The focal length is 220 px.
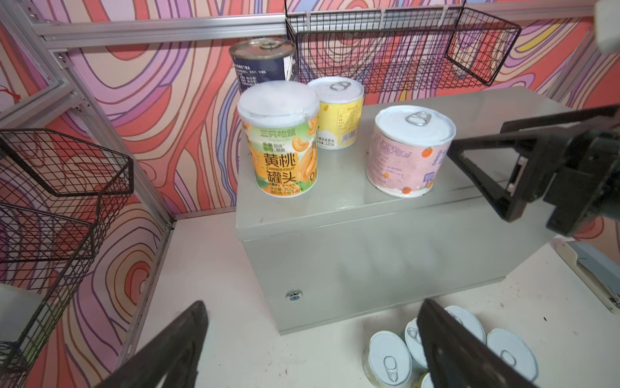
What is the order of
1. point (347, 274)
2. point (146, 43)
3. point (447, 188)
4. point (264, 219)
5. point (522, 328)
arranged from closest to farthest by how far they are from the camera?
1. point (264, 219)
2. point (447, 188)
3. point (347, 274)
4. point (146, 43)
5. point (522, 328)

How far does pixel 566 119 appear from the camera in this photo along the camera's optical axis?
202 millimetres

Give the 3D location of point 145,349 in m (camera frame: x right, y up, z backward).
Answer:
(-0.051, -0.046, -0.067)

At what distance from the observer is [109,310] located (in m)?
0.475

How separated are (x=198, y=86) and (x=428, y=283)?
0.630m

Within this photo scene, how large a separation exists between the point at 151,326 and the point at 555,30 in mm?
1154

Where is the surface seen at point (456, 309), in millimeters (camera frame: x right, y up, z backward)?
(283, -218, -424)

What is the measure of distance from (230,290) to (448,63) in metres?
0.763

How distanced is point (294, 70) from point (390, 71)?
15.77 inches

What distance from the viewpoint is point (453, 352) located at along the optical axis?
7.3 centimetres

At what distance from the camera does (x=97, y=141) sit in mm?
492

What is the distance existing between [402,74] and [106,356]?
90.2 centimetres

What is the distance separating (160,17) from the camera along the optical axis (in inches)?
16.03

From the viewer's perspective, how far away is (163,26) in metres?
0.397

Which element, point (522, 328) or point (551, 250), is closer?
point (522, 328)

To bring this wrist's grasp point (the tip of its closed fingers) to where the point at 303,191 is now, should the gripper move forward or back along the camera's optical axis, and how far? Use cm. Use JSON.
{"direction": "forward", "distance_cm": 14.5}

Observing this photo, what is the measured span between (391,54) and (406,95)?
0.117 meters

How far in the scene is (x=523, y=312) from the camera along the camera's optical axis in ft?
1.549

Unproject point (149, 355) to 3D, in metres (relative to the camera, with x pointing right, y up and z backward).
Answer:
(-0.049, -0.046, -0.065)

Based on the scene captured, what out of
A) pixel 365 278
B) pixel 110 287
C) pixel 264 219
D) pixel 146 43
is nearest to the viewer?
pixel 264 219

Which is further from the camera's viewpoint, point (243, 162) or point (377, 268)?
point (377, 268)

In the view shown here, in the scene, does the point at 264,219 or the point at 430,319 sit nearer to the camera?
the point at 430,319

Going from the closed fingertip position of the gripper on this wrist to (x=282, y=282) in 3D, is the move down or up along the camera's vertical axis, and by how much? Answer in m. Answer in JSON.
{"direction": "down", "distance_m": 0.070}

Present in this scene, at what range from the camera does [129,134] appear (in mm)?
532

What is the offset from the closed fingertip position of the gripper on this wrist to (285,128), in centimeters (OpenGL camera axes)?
(-2.2, 9.9, -8.8)

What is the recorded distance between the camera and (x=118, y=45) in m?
0.422

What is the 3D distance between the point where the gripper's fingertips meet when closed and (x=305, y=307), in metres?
0.320
